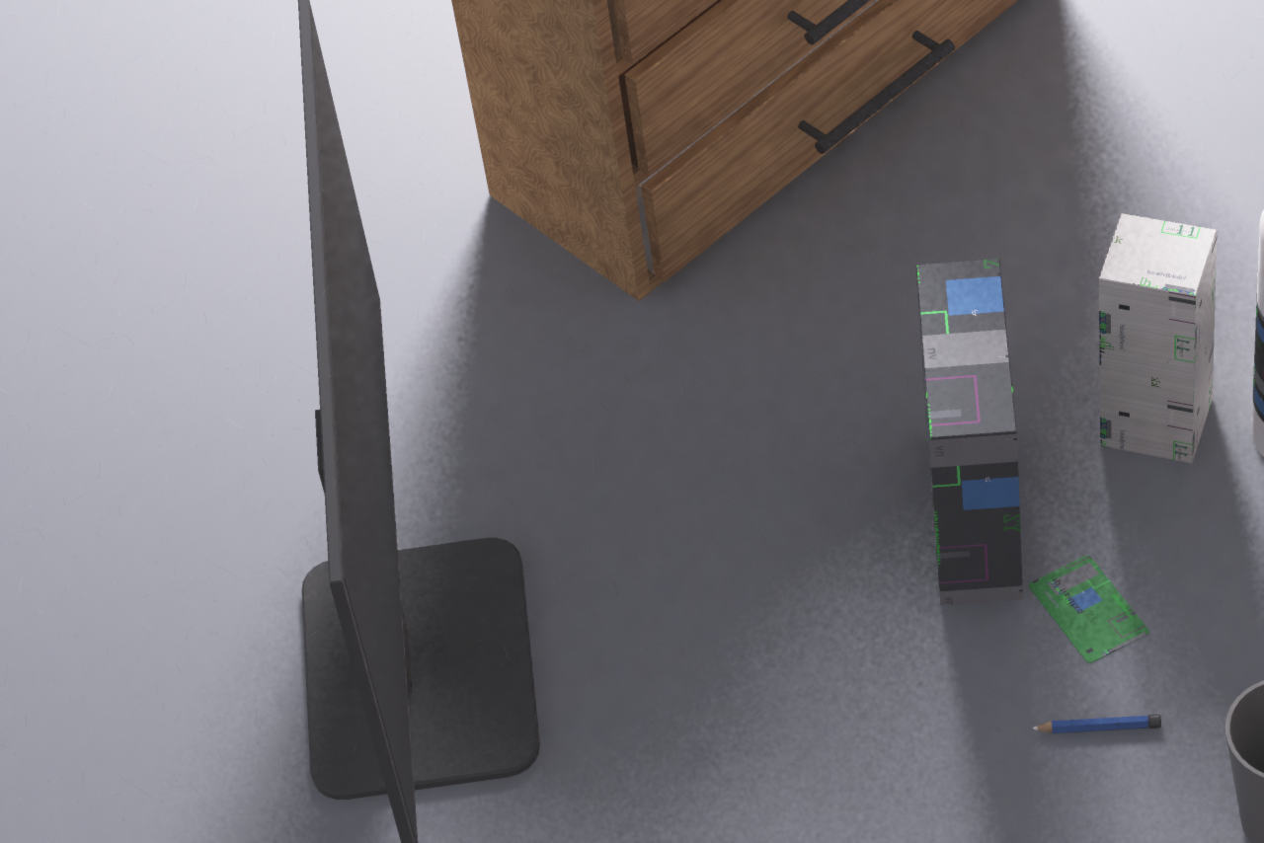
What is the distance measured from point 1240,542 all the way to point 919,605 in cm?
24.6

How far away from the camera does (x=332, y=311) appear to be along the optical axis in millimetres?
2424

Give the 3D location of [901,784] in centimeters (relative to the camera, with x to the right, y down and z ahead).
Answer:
(19.4, 26.2, 265.0)

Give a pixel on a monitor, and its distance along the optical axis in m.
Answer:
(438, 582), 2.798 m

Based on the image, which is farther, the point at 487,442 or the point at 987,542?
the point at 487,442

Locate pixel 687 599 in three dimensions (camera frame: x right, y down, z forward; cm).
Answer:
(4.2, 13.5, 277.6)

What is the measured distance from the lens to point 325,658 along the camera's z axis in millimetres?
2764

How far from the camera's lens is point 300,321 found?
118.03 inches

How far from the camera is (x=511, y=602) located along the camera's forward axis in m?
2.779

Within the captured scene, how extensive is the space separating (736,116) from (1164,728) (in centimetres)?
61.5

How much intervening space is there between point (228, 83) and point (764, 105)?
522 mm

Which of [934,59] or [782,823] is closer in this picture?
[782,823]

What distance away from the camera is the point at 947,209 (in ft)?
9.850

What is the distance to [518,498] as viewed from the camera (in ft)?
9.371

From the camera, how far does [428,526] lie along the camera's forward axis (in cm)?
284.7

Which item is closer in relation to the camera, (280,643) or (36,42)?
(280,643)

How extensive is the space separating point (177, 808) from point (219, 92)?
0.743m

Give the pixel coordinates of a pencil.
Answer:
(1101, 724)

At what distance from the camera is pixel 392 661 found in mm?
2501
